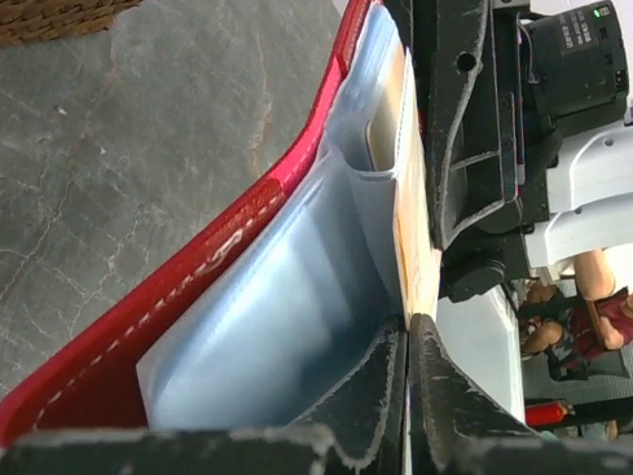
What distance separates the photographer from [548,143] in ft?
1.064

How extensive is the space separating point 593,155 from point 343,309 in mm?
287

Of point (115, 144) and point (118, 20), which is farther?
point (118, 20)

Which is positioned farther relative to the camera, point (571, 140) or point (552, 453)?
point (571, 140)

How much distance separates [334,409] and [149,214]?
9.40 inches

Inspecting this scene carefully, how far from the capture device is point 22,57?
26.6 cm

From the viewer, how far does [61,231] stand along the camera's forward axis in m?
0.259

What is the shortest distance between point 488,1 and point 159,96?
0.626 feet

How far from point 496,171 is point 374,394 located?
17.9 centimetres

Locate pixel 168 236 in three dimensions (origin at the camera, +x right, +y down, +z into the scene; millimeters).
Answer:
(-75, 0, 311)

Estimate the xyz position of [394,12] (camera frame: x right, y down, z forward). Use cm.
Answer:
(3.3, -9.4, 23.3)

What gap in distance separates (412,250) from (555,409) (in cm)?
426.5

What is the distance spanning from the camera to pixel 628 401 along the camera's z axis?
3746 mm

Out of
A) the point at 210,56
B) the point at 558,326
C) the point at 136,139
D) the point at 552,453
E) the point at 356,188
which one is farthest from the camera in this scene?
the point at 558,326

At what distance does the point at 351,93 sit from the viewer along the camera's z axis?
14.9cm

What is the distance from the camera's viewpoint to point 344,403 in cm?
8.5

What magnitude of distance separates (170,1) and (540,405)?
13.757 feet

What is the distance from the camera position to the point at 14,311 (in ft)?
0.762

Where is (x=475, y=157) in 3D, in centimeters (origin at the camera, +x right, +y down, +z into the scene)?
(7.0, -3.5, 24.0)

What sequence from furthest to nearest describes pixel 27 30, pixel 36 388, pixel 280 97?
1. pixel 280 97
2. pixel 27 30
3. pixel 36 388

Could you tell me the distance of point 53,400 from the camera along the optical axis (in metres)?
0.088

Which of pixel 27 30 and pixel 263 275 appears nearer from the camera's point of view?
pixel 263 275

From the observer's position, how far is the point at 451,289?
43.3 cm
